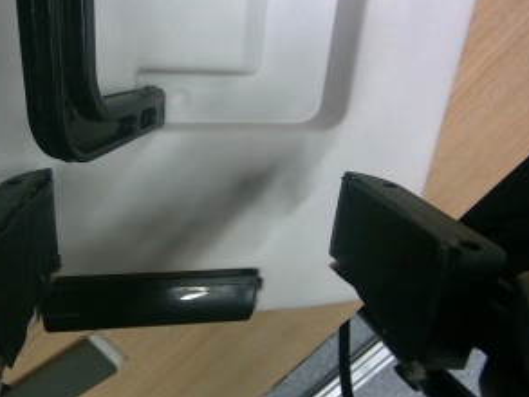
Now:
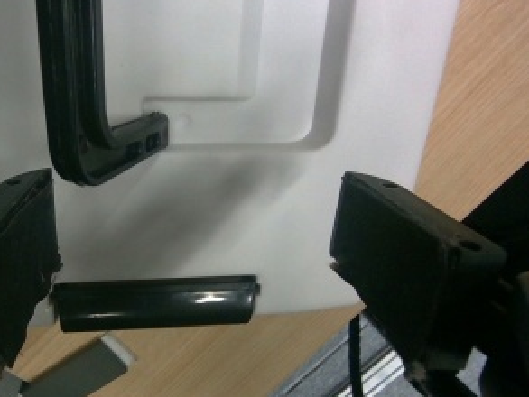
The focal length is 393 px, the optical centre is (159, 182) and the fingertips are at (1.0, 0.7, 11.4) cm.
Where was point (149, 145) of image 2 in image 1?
[144, 120]
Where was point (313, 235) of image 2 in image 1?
[319, 226]
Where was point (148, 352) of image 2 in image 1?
[140, 352]
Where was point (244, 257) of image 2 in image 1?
[246, 249]
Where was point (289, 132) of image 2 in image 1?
[296, 112]
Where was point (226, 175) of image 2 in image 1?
[228, 160]
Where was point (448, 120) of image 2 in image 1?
[459, 103]
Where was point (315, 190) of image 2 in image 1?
[321, 175]
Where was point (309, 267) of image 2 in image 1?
[315, 260]
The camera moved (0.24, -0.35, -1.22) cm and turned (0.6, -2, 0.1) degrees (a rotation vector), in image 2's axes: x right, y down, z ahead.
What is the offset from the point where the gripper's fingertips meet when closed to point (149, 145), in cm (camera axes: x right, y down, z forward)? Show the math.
Match in image 1: (144, 120)
Lens distortion: small
Without the rotation = (144, 120) rotated by (-0.6, 2, -0.1) degrees = (158, 124)
Shift in y = 124 - 145 = -21 px
Pixels from centre = 124 - 182 = -58 px
Depth = (focal length * move down - pixels from centre * move ahead) / shift = (393 * (-0.35) - (-58) * (-1.22)) / (-21) = (-137.55 - 70.76) / (-21) = -208.31 / (-21) = 9.9 cm
Right of the camera = (x - centre x) * depth / focal length = (149 - 159) * 9.9 / 393 = -0.3 cm
Down from the camera = (y - centre y) * depth / focal length = (145 - 182) * 9.9 / 393 = -0.9 cm
Offset = (right, down, depth) - fingertips = (-0.3, -0.9, 9.9) - (1.0, 0.7, 11.4) = (-1.3, -1.6, -1.5) cm
Between the fingers? no
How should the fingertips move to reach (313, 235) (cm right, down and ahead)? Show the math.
Match in image 1: (319, 226)
Lens distortion: small
Without the rotation = (319, 226) rotated by (-0.6, 2, -0.1) degrees = (336, 231)
Shift in x = 336 - 313 = 23 px
Pixels from centre = 336 - 159 = 177 px
Depth = (focal length * move right - pixels from centre * move ahead) / shift = (393 * 0.24 - 177 * (-1.22)) / 23 = (94.32 - (-215.94)) / 23 = 310.26 / 23 = 13.5 cm
Right of the camera = (x - centre x) * depth / focal length = (313 - 159) * 13.5 / 393 = 5.3 cm
Down from the camera = (y - centre y) * depth / focal length = (235 - 182) * 13.5 / 393 = 1.8 cm
Offset = (right, down, depth) - fingertips = (5.3, 1.8, 13.5) - (1.0, 0.7, 11.4) = (4.3, 1.1, 2.1) cm
Between the fingers? no
